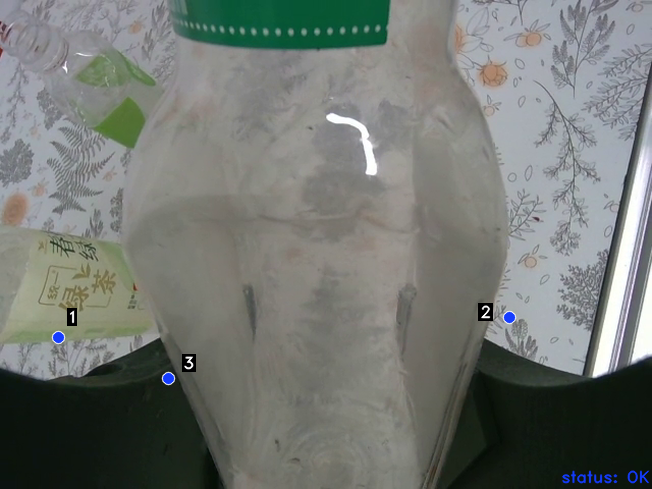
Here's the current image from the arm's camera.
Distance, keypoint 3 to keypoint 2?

10.1in

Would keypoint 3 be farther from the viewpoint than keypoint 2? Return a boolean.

false

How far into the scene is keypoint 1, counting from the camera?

8.7in

